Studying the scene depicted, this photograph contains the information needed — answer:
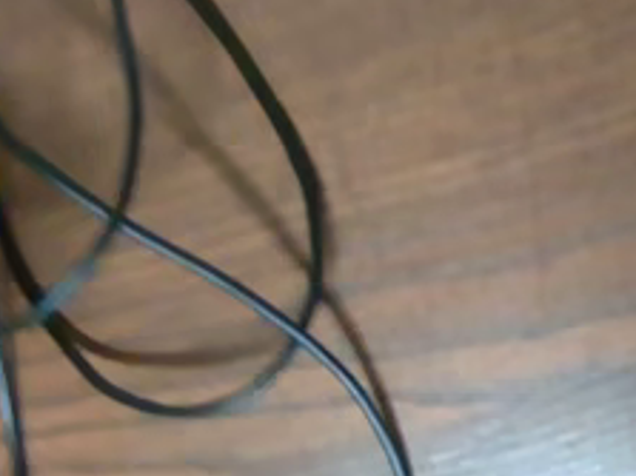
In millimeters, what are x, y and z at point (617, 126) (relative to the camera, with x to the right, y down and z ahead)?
(100, -38, 301)

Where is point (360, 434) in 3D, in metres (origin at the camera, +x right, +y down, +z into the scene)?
(0.016, 0.071, 0.339)

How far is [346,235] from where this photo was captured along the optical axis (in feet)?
1.100

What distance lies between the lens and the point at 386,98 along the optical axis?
1.073 ft

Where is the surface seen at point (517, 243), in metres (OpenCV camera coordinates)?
(0.069, 0.002, 0.315)

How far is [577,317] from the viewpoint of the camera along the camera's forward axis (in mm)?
310

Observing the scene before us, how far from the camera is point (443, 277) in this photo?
1.065 ft

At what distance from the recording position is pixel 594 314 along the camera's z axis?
308 mm

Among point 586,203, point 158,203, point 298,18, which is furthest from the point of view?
point 158,203

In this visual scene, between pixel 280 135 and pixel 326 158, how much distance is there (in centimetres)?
1.8

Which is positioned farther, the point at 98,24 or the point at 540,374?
the point at 98,24

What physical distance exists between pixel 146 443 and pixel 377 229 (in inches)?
4.76

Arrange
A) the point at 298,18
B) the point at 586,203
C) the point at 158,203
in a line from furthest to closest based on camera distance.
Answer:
the point at 158,203, the point at 298,18, the point at 586,203

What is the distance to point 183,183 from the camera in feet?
1.161

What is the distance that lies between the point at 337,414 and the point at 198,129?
0.372 feet

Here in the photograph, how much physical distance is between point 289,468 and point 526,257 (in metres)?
0.118

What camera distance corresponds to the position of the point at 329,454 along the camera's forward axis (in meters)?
0.343

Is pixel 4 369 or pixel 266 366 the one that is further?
pixel 4 369

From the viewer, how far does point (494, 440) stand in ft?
1.058

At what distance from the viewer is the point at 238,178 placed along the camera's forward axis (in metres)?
0.347

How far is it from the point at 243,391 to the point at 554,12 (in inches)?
6.90

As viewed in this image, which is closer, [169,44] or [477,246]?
[477,246]

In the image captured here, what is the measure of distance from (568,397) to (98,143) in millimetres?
192
